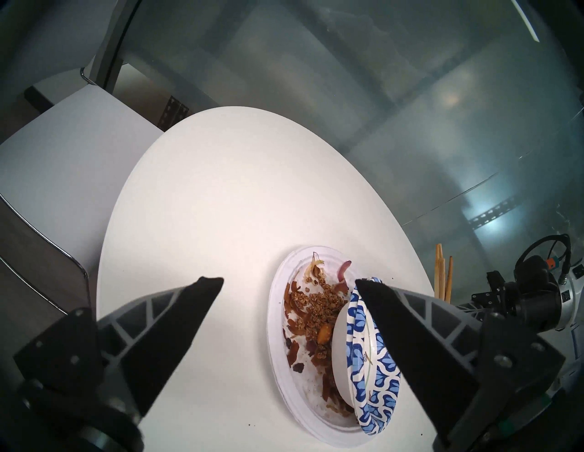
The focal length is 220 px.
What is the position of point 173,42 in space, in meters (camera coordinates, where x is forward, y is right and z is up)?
(0.645, -0.406, 0.632)

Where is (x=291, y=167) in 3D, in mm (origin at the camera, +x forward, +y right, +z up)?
(446, 3, 116)

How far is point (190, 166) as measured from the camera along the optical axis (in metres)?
0.266

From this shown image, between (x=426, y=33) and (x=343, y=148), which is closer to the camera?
(x=426, y=33)

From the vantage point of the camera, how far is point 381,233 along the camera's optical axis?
2.046 ft

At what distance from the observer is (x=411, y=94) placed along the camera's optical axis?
673mm

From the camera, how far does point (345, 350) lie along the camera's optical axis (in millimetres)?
195

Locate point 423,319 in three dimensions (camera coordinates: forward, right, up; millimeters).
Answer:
(70, 45, -33)

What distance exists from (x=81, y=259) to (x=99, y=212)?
0.355ft

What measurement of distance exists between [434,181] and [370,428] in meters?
0.930

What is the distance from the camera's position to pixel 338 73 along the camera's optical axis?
67.7 centimetres

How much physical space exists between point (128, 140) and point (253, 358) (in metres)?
0.616

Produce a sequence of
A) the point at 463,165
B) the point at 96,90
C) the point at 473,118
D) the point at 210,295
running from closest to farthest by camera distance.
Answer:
the point at 210,295 < the point at 96,90 < the point at 473,118 < the point at 463,165

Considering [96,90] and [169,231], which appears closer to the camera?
[169,231]

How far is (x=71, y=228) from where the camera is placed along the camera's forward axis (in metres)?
0.352

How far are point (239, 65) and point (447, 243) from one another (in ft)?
4.024

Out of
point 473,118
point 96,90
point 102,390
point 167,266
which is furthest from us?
point 473,118

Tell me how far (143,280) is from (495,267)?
165.9 centimetres

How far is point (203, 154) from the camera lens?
292 mm

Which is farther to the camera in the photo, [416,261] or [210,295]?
[416,261]

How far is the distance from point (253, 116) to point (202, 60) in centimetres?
48.9

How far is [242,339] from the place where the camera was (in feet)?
0.679

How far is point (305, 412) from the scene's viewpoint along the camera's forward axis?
0.185m
